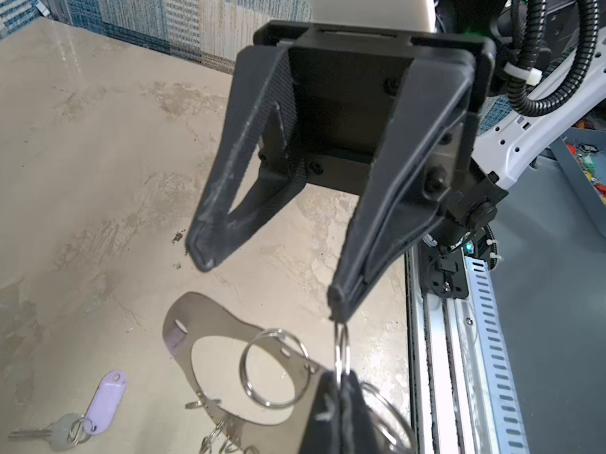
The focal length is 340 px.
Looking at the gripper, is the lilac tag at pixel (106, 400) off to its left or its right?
left

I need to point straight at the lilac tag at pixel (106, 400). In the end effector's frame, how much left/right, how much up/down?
0.213 m to the left, 0.210 m down

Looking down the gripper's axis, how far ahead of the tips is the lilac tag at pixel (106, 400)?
0.133 m

